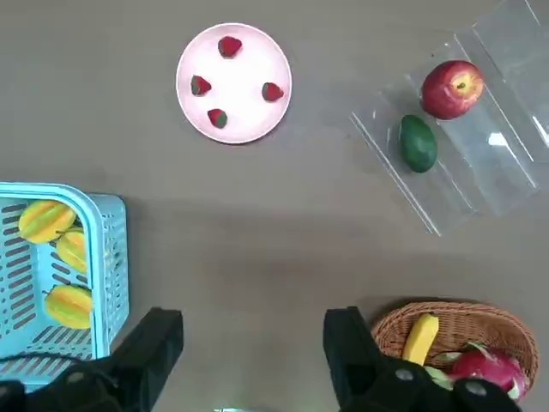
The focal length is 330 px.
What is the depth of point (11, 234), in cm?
56.4
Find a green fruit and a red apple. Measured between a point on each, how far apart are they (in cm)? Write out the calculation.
Green fruit: at (418, 143), depth: about 53.3 cm
Red apple: at (452, 87), depth: about 44.3 cm
Offset across the image: about 5.8 cm
Depth offset = 53.3 - 44.3 = 9.0 cm
Distance = sqrt(offset across the image^2 + depth offset^2) = sqrt(5.8^2 + 9.0^2) = 10.7 cm
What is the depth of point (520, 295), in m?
0.674
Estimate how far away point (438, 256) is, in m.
0.654
